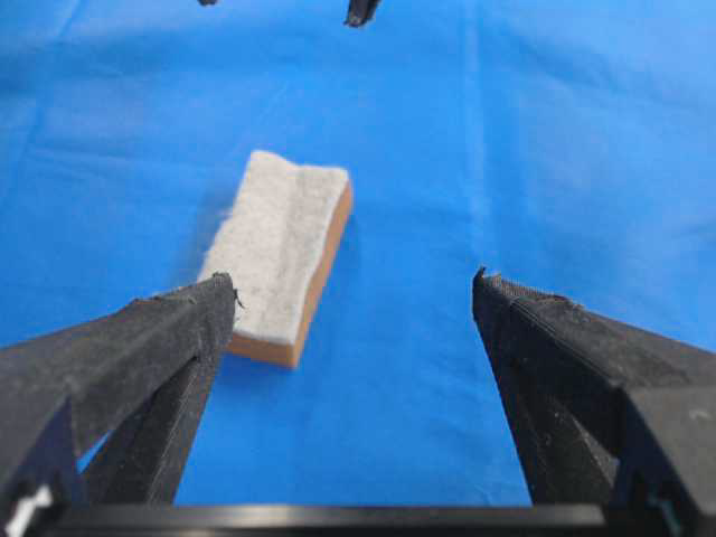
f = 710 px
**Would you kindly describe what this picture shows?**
A sponge-like block with a pale top and orange-brown sides lies on a blue cloth, with two dark, fabric-covered gripper fingers reaching in from the lower corners.

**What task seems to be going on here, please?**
Possibly picking up a sponge-like block

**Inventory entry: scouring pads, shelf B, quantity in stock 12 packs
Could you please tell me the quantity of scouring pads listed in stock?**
12 packs

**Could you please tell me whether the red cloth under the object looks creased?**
The cloth is actually blue, and it does show some creases.

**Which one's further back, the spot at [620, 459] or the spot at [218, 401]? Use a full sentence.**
From the camera's viewpoint, the farther of the spot at [620, 459] and the spot at [218, 401] is the spot at [218, 401].

